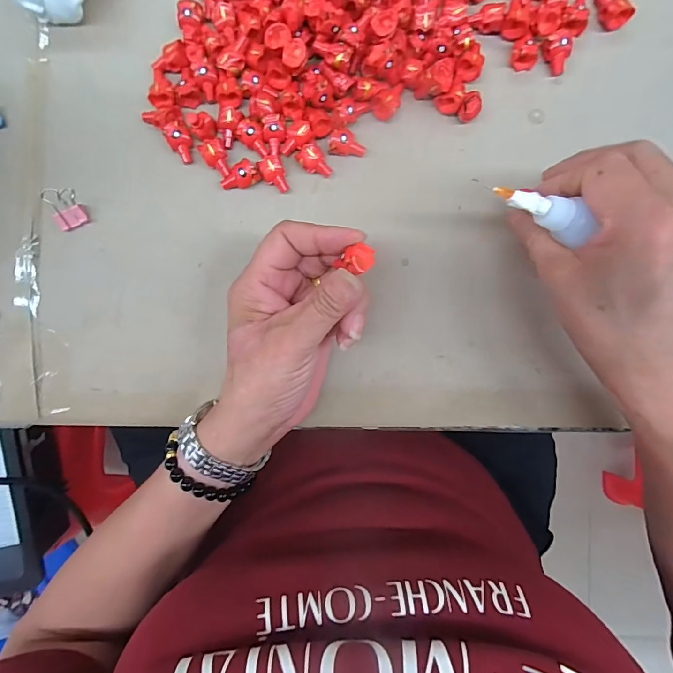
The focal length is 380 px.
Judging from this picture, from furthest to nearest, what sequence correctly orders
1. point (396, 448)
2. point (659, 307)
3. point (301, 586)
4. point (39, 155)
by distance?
point (396, 448)
point (39, 155)
point (301, 586)
point (659, 307)

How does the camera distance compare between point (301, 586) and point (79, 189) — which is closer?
point (301, 586)

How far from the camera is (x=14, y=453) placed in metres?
0.416

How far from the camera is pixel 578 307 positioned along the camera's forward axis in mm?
201

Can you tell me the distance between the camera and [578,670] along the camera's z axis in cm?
18.3

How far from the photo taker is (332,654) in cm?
17.7

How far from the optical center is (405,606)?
0.200 meters

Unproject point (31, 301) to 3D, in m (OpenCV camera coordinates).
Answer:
(-0.212, -0.025, 0.245)

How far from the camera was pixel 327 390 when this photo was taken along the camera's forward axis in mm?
266

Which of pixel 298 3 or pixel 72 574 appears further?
pixel 72 574

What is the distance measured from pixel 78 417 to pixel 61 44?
0.262m

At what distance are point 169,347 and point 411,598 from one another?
0.677ft

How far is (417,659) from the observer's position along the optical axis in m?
0.176

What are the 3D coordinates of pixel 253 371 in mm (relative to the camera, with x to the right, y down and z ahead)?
(-44, 17, 198)

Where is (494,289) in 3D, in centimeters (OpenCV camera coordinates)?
(10.6, -3.4, 26.2)

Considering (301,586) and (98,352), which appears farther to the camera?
(98,352)

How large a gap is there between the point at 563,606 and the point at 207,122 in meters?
0.351

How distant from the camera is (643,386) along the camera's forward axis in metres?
0.198

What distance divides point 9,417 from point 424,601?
0.289 metres

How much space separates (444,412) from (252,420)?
5.59 inches

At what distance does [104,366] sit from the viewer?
10.08 inches

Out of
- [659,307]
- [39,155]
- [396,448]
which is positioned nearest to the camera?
[659,307]

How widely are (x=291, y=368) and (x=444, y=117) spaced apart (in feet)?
0.671
